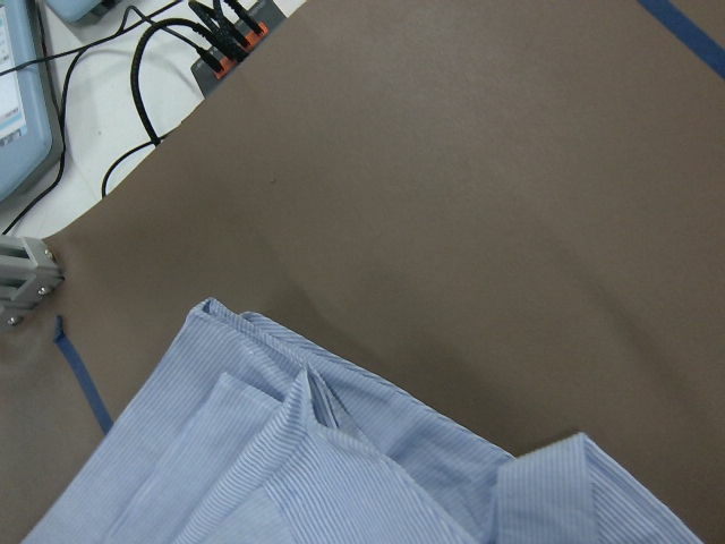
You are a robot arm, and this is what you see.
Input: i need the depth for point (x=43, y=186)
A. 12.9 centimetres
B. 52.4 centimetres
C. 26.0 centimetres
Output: B
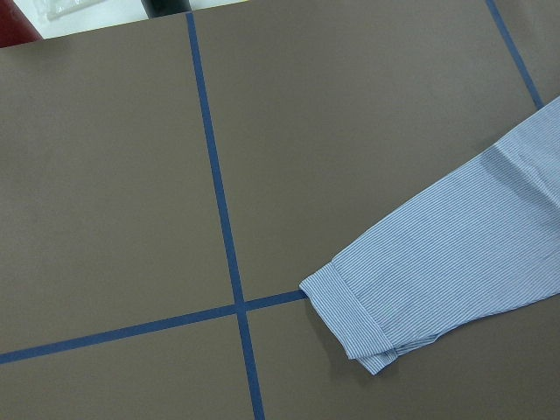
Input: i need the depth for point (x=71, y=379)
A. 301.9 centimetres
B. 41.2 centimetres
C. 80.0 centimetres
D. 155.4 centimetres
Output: B
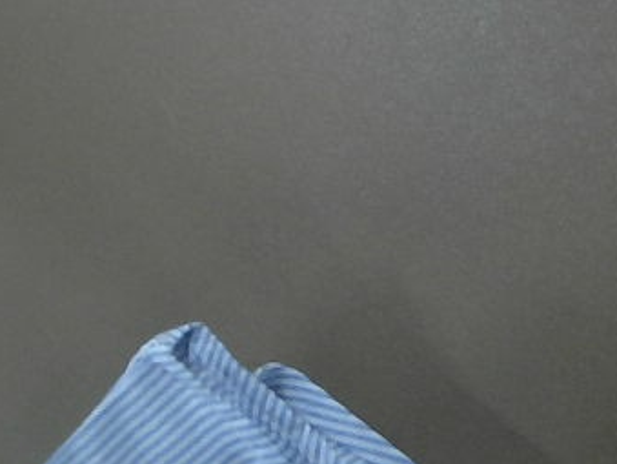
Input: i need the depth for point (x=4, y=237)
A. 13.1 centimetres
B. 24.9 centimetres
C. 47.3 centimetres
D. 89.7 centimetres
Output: B
